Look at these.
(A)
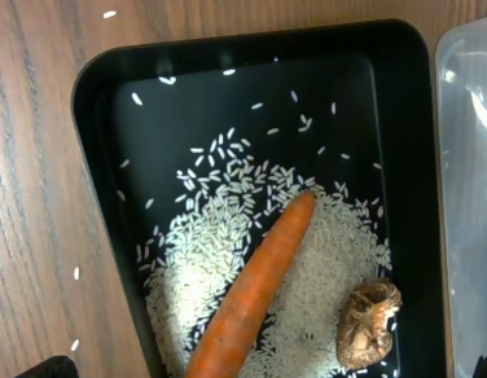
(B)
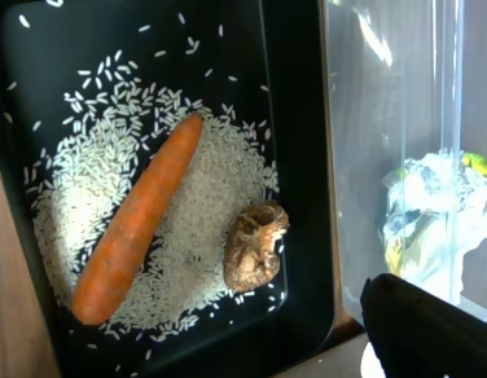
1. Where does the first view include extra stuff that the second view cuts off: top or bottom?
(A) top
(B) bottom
(A)
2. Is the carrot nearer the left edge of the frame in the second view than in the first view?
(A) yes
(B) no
(A)
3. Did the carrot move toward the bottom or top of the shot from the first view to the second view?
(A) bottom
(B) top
(B)
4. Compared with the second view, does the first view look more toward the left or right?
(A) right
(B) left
(B)
